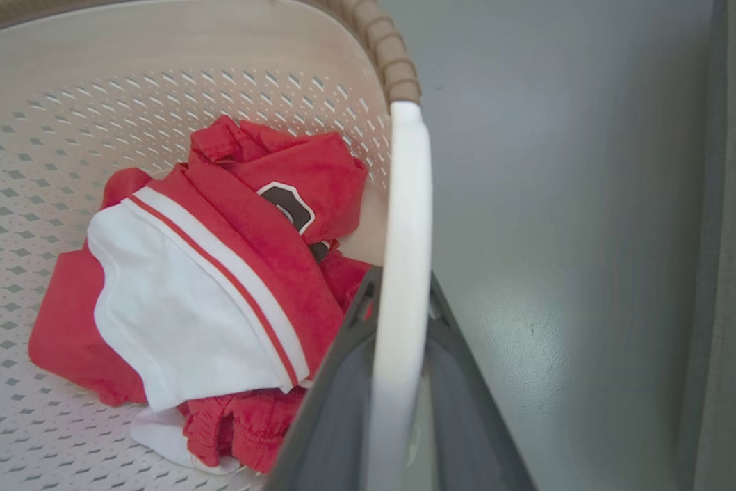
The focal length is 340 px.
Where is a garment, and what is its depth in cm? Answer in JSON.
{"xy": [219, 315], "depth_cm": 16.2}
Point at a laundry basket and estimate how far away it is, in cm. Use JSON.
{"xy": [83, 82], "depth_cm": 18.0}
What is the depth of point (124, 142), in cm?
22.9
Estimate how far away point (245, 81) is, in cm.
16.9
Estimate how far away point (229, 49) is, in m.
0.151
